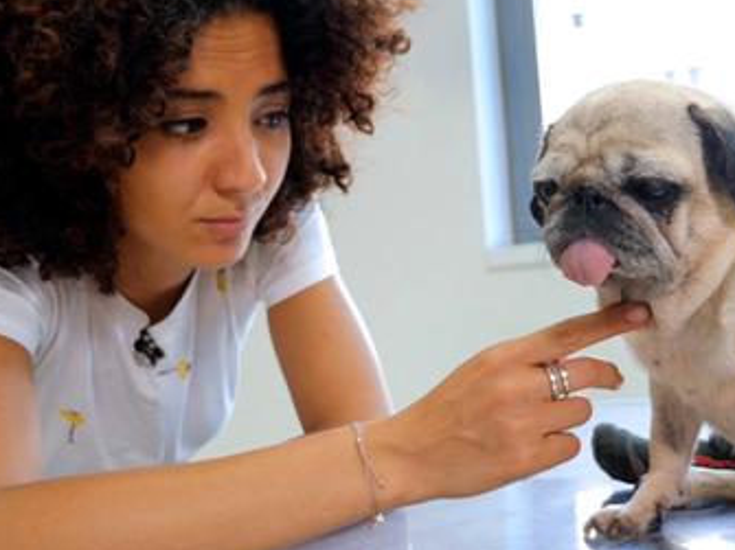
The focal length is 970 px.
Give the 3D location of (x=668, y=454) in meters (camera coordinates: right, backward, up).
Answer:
(0.30, -0.94, -0.18)

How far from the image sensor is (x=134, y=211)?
992 mm

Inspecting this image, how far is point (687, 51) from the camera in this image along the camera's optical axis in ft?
7.63

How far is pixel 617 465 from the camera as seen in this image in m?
1.11

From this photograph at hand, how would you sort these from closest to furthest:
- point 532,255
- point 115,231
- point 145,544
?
1. point 145,544
2. point 115,231
3. point 532,255

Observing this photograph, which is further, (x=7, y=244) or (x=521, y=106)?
(x=521, y=106)

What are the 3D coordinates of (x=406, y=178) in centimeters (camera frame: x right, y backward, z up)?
(10, -239, 24)

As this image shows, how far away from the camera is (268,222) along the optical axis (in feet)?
3.83

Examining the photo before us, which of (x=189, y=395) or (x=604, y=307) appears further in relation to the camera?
(x=189, y=395)

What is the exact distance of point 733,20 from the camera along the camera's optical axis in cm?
228

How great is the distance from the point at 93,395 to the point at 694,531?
0.65 m

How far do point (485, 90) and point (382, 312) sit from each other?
61 centimetres

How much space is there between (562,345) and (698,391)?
182 millimetres

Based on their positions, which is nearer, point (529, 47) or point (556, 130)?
point (556, 130)

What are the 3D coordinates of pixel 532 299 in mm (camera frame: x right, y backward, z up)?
(384, -2233, -57)

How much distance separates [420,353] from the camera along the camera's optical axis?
235 centimetres

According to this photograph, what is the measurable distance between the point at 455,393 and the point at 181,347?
0.47 meters

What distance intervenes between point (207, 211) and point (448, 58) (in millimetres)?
1547

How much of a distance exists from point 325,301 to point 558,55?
5.13 feet

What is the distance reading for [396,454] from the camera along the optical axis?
0.77 m

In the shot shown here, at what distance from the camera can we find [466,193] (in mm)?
2317

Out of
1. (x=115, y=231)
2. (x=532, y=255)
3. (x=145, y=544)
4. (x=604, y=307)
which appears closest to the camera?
(x=145, y=544)

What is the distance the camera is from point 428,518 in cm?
106
